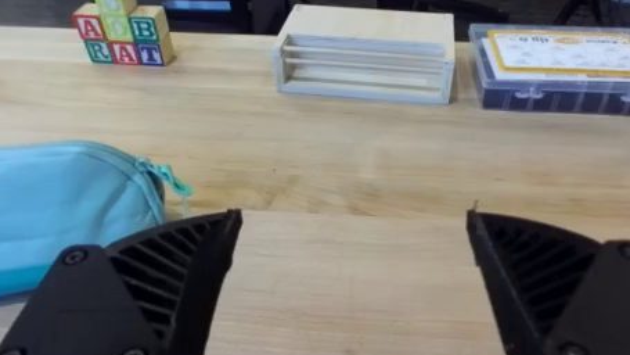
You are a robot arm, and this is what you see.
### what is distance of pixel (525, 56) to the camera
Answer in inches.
20.4 in

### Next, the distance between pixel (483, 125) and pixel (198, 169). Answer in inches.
10.8 in

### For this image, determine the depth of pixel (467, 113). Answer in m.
0.506 m

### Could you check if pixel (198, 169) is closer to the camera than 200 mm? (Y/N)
N

